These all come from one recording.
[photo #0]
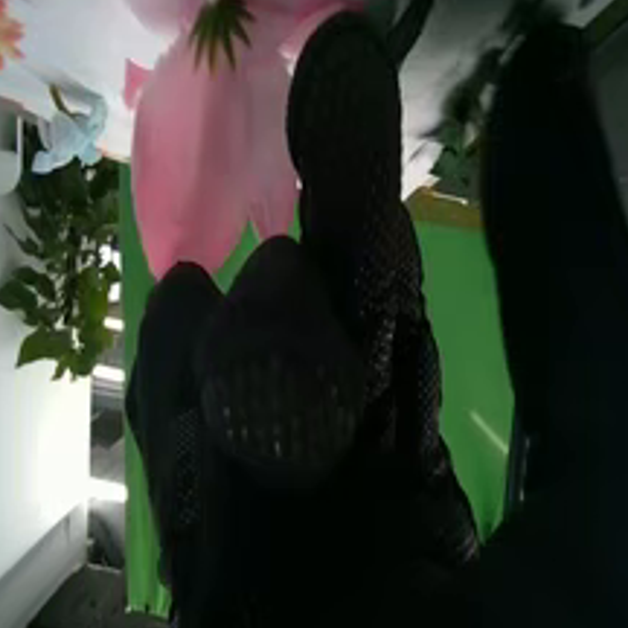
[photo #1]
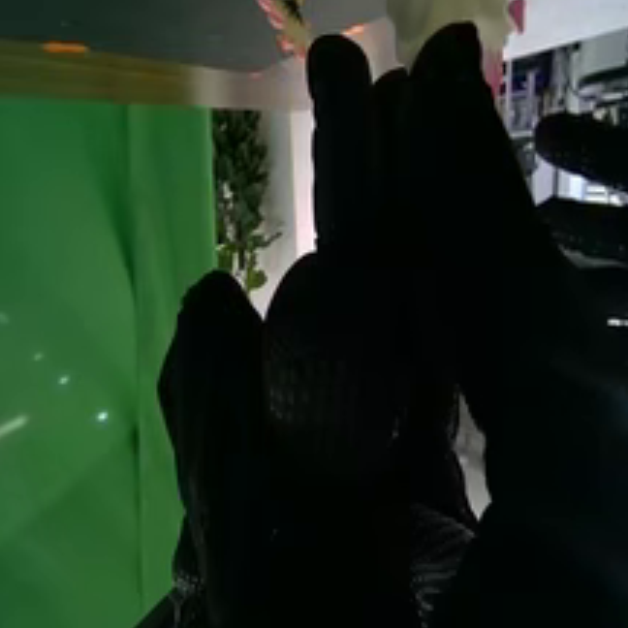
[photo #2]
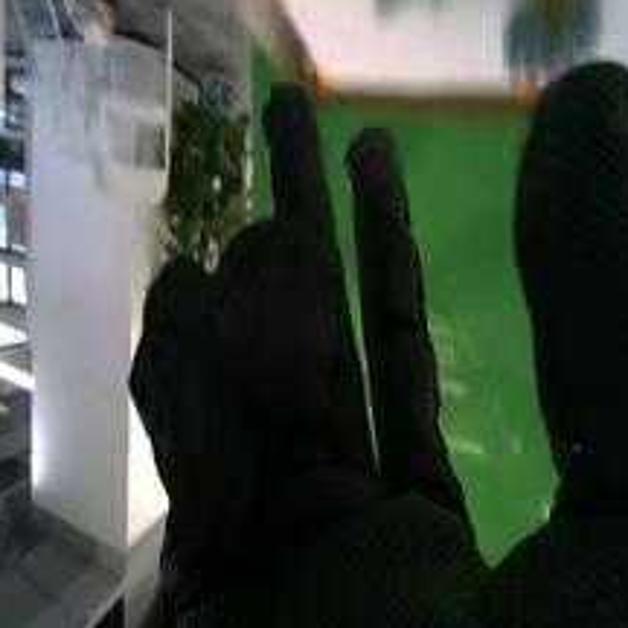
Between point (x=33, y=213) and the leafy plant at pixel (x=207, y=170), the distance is 1.32m.
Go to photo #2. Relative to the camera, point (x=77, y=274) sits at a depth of 2.48m.
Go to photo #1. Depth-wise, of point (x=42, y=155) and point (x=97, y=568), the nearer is point (x=42, y=155).
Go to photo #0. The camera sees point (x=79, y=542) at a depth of 2.94m.
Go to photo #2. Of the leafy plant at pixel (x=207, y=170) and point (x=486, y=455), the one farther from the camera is the leafy plant at pixel (x=207, y=170).
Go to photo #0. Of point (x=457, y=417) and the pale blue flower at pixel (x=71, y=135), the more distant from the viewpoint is point (x=457, y=417).
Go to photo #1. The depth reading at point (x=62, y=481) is 1.06m.
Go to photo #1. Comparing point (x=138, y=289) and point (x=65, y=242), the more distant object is point (x=138, y=289).
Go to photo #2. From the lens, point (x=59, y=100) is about 2.42m away.
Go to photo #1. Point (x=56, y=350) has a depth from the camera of 1.03m.
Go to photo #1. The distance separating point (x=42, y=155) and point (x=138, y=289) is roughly 0.36m.
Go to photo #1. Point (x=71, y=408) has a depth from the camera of 1.07m.
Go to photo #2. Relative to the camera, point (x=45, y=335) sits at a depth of 2.56m.
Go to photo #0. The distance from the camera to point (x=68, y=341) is 2.46m.
